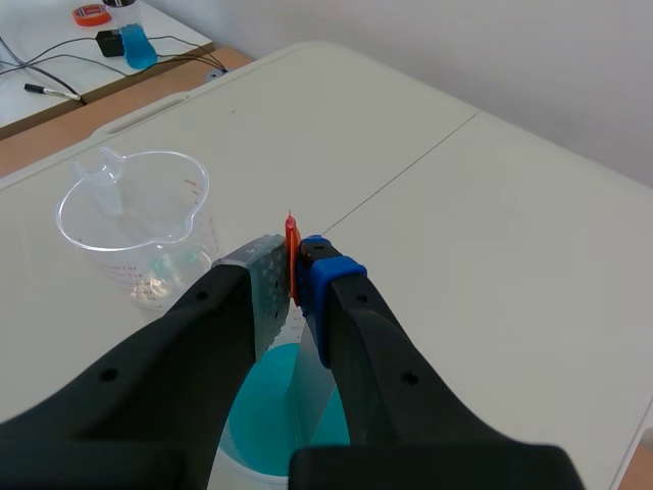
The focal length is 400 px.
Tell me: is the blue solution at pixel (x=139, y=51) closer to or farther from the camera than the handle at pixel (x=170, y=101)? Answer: Farther.
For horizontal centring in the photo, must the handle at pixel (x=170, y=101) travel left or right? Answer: Right.
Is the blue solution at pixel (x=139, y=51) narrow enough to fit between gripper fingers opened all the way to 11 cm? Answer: Yes.
